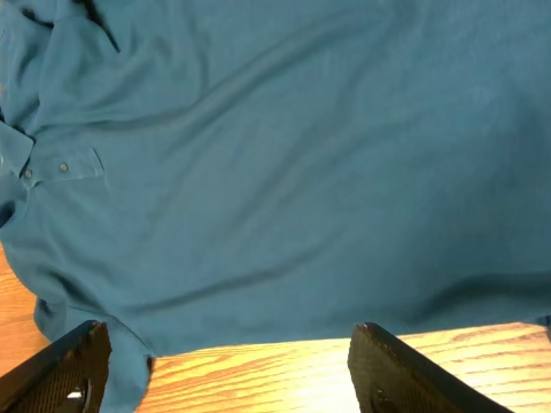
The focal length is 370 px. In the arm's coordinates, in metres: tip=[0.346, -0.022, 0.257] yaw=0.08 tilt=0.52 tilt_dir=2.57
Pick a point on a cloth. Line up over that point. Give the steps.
Cloth: at (292, 168)
Where the gripper would land: (353, 212)
Error right in the image: about -0.058 m
Error up in the image: about 0.039 m
Image right, in the arm's axes = (cos(yaw), sin(yaw)) = (cos(0.08), sin(0.08)) = (0.997, 0.080)
Image up, in the arm's axes = (-sin(yaw), cos(yaw)) = (-0.080, 0.997)
Move = error right * image right + error up * image up = -0.058 * (0.997, 0.080) + 0.039 * (-0.080, 0.997) = (-0.061, 0.034) m
New position = tip + move = (0.346, -0.022) + (-0.061, 0.034) = (0.285, 0.012) m
Distance to move = sqrt((-0.061)^2 + 0.034^2) = 0.070 m
Lined up before the move (within 0.02 m)? 0.070 >= 0.02, so no
